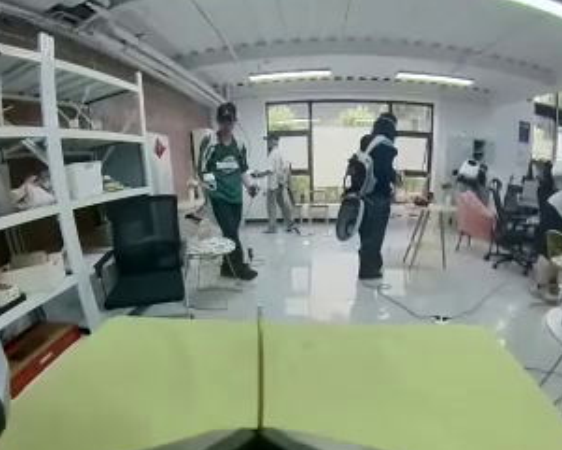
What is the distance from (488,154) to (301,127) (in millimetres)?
3007

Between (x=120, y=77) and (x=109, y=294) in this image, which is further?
(x=120, y=77)

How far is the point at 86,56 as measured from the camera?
2131 millimetres

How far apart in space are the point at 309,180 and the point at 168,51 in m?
2.657

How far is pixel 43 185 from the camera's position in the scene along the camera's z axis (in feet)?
3.985

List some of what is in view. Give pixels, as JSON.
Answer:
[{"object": "thin gold spoon", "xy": [260, 366]}]

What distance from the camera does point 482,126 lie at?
4167 millimetres

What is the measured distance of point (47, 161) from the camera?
47.34 inches

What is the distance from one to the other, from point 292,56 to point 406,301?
10.176 feet

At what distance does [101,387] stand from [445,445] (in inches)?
18.35

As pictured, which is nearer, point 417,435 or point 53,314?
point 417,435

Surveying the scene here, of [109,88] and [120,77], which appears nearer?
[109,88]

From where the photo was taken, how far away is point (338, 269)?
2929 millimetres

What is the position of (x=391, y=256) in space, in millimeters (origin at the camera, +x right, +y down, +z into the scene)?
(1327, 348, 3294)

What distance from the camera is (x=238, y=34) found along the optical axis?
121.79 inches

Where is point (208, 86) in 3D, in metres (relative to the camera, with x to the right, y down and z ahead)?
(-1.019, -2.046, 3.998)

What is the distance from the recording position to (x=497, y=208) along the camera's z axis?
2.926 metres

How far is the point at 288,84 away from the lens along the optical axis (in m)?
4.477
